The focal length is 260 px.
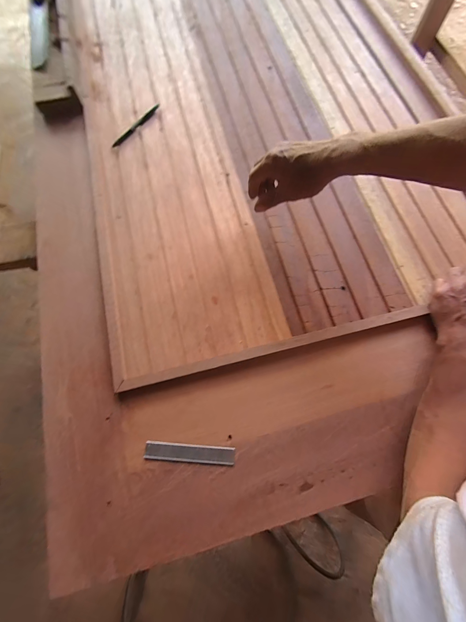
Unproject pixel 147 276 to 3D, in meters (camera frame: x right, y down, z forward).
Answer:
(-0.144, -0.058, 0.434)

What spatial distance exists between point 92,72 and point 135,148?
25.0 centimetres

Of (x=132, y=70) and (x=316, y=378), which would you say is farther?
(x=132, y=70)

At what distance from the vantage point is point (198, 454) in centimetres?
34.9

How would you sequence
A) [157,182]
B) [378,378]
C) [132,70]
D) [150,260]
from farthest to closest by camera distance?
[132,70]
[157,182]
[150,260]
[378,378]

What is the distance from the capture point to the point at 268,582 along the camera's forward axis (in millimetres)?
1027

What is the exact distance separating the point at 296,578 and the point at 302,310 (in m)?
1.245

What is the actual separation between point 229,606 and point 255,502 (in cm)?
110.2

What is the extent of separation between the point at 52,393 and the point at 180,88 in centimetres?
66.5

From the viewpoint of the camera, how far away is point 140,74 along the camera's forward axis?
0.588 metres

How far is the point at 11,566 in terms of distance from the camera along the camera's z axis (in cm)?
95.5

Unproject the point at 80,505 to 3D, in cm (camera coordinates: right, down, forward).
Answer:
(-19.6, 25.1, 33.2)

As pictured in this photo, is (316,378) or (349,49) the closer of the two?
(316,378)

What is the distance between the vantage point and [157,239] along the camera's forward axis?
0.462m

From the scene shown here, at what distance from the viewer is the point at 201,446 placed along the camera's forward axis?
1.158 ft

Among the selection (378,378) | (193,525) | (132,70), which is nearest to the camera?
(193,525)

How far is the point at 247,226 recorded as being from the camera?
1.539 feet

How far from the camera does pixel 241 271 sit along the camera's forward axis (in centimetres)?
44.3

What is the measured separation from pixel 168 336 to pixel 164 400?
0.095m

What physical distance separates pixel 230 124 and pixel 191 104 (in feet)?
0.333

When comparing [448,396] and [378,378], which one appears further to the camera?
[378,378]

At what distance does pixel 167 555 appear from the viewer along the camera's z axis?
31.3 centimetres

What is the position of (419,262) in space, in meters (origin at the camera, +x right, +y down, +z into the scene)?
(0.326, -0.085, 0.451)
